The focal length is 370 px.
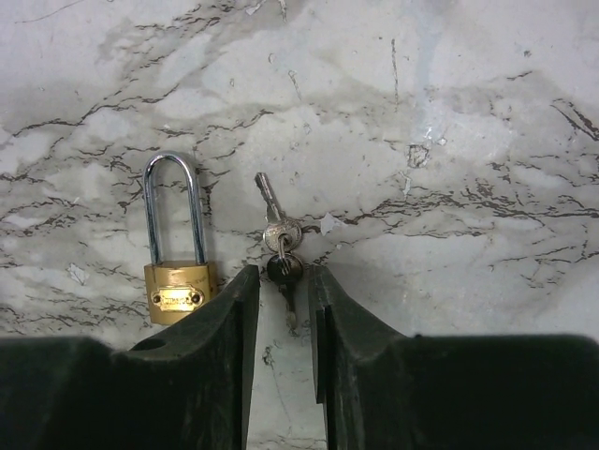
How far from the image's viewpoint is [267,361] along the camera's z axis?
6.49 inches

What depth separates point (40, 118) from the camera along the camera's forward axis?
0.544ft

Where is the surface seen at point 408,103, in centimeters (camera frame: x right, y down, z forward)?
(4.1, -4.7, 13.9)

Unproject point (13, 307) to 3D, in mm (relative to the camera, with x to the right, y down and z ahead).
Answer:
(-145, 40, 184)

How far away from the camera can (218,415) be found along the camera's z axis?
0.070 metres

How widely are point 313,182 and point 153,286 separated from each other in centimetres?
8.0

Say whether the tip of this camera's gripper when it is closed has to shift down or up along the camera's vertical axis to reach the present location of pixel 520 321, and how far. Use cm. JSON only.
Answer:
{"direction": "down", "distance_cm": 1.9}

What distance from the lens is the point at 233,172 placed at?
0.507ft

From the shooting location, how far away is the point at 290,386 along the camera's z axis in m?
0.165

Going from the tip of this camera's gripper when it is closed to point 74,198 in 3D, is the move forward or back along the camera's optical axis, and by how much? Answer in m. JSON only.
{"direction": "forward", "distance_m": 0.020}

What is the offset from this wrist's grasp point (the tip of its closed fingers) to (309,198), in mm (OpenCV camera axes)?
(10, -30, 2)

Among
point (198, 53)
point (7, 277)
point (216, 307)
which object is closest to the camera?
point (216, 307)

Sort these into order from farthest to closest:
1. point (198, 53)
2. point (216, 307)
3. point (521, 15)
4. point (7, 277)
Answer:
1. point (7, 277)
2. point (198, 53)
3. point (521, 15)
4. point (216, 307)

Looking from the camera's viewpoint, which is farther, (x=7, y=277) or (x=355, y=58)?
(x=7, y=277)

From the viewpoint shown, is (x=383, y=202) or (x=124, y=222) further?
(x=124, y=222)

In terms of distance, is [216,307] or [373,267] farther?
[373,267]

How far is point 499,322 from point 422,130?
0.081 meters

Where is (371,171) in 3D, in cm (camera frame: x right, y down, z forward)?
(2.7, -2.2, 14.5)

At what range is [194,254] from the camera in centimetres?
16.3

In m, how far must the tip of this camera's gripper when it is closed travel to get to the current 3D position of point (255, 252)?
0.017

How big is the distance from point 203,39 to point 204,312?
0.112 metres

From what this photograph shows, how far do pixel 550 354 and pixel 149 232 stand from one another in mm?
155

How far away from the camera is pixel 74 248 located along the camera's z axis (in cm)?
17.3

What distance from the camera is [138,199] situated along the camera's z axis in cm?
16.4

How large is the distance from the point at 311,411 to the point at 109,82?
0.555ft

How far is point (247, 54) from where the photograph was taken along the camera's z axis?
14.7 centimetres

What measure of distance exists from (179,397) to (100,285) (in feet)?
0.479
